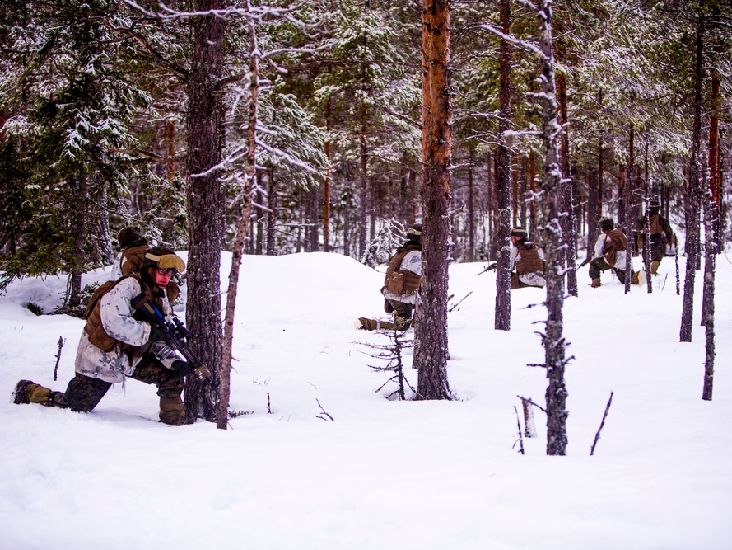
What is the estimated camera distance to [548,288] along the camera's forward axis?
375 centimetres

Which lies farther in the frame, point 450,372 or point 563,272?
point 450,372

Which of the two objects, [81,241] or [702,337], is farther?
[81,241]

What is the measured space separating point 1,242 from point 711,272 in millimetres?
13206

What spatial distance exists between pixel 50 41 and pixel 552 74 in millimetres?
7272

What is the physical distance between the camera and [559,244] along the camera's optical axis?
3.77m

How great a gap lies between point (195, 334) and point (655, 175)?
67.0 feet

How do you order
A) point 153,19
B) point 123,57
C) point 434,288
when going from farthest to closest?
point 123,57 > point 434,288 > point 153,19

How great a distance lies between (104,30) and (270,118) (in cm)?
772

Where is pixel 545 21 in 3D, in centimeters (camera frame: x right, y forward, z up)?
(128, 367, 180)

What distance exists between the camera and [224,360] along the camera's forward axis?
4621 millimetres

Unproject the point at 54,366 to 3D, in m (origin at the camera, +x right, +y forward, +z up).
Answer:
(-4.19, 7.16, -1.23)

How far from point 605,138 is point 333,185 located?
78.9ft

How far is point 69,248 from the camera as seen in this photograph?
10.8 m

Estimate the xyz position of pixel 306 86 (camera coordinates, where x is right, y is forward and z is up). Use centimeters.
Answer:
(-238, 2112, 757)

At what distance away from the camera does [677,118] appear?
13266 mm

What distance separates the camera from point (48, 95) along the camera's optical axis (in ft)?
37.1

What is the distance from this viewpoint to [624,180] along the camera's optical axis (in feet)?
70.7

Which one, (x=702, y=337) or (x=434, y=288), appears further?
(x=702, y=337)

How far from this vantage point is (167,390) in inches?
210

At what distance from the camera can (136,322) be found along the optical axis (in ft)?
16.7

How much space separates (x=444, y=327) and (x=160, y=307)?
10.5 ft

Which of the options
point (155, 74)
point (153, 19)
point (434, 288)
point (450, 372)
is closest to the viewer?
point (153, 19)
